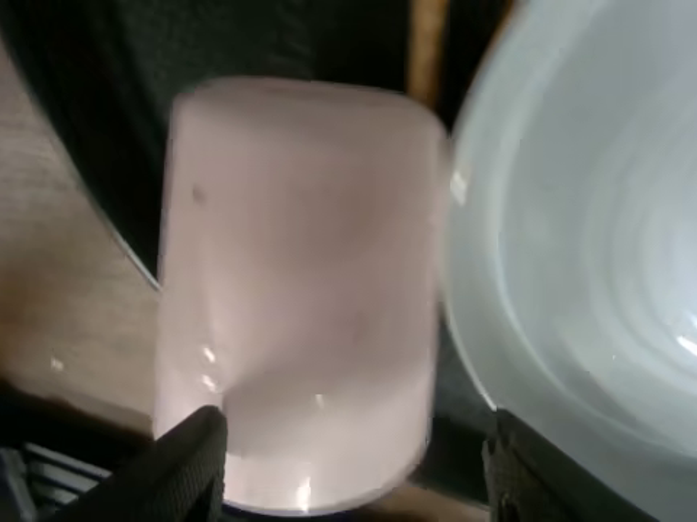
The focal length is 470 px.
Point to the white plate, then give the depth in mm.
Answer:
(648, 261), 124 mm

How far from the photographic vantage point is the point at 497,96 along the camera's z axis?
109mm

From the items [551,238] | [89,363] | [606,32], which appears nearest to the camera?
[606,32]

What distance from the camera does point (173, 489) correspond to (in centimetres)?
7.0

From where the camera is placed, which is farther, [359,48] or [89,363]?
[89,363]

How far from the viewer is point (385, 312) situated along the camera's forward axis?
97 millimetres

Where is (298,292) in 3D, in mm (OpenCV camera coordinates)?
(-10, 6, 93)

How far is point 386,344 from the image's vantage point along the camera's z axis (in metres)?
0.10

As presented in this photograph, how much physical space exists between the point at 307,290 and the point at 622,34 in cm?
9.1

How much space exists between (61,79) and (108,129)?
19 mm

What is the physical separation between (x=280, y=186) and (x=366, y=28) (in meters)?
0.06

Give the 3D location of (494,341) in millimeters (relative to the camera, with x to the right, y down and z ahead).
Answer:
(43, 24, 138)

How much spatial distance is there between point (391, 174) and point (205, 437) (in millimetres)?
60

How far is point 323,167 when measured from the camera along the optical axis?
9.0 cm

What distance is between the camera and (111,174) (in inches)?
6.01

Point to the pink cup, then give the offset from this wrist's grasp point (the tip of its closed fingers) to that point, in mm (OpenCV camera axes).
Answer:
[299,276], offset (-10, -32, -2)

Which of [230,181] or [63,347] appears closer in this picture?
[230,181]

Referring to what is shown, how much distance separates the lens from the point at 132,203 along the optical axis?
15.6cm

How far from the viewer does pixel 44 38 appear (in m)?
0.14
